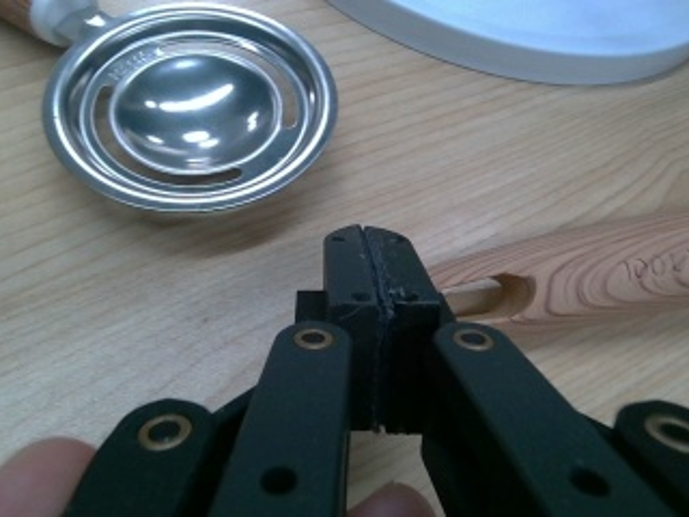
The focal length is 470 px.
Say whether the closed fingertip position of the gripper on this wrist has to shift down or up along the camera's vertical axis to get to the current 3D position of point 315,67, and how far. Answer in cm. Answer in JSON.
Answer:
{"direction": "up", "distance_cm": 5.4}

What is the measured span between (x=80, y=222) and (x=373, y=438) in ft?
0.276

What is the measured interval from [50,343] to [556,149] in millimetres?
149

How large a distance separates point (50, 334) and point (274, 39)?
3.81 inches

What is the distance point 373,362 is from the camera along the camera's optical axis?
76 millimetres

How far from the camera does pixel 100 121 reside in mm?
113

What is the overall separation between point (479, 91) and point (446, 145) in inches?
1.13

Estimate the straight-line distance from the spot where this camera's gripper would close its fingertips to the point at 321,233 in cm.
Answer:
1.5

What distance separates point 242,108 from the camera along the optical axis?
0.121 metres

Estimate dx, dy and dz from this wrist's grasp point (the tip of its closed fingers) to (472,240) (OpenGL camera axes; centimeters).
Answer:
(3.1, 0.7, -1.6)

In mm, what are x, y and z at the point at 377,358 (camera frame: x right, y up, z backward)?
(5, -16, -76)

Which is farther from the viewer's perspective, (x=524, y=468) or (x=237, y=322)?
(x=237, y=322)

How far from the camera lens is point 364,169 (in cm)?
13.2

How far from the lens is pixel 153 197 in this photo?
0.336 feet

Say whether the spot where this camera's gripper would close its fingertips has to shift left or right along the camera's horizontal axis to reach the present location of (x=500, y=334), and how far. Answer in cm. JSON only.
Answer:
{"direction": "right", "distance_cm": 2.1}

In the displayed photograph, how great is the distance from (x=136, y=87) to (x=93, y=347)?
0.067 m

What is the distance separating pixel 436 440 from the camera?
0.075 metres

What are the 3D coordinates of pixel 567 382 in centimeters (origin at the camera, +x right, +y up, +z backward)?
(5.2, -2.9, -11.2)

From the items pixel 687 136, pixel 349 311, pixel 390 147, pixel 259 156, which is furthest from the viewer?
pixel 687 136

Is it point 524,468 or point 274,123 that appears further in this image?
point 274,123

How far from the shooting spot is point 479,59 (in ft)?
0.517

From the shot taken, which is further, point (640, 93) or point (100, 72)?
point (640, 93)

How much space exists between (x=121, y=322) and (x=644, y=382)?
4.85 inches

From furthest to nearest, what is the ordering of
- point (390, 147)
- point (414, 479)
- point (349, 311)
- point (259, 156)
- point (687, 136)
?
1. point (687, 136)
2. point (390, 147)
3. point (259, 156)
4. point (414, 479)
5. point (349, 311)

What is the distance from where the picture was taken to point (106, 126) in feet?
0.369

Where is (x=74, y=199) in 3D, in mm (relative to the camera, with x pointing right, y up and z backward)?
(-67, 15, -112)

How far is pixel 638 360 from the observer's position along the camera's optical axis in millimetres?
119
